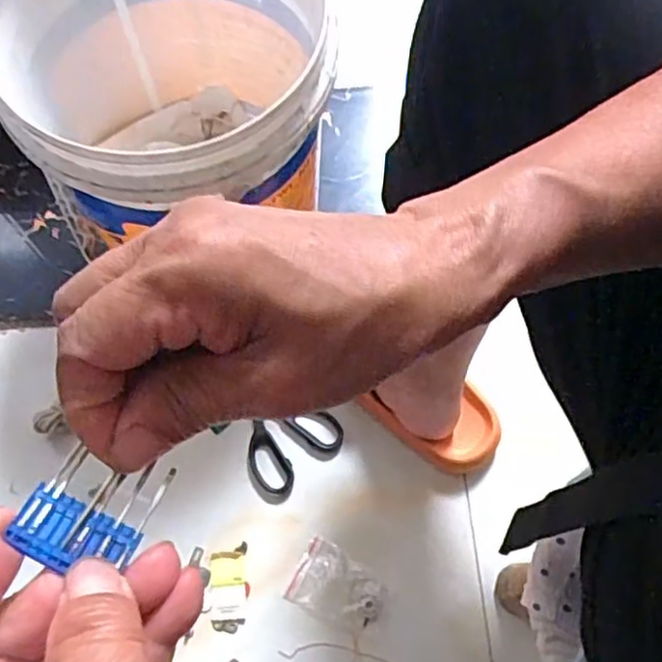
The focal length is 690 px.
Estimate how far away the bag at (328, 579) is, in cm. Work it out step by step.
Endpoints: (296, 567), (382, 609)
Real size ≈ 8.6 cm
Apparent size = √((382 - 296)² + (609 - 567)²) = 96 px
Distance from the camera = focal length × real size / apparent size = 690 × 8.6 / 96 = 61.8 cm
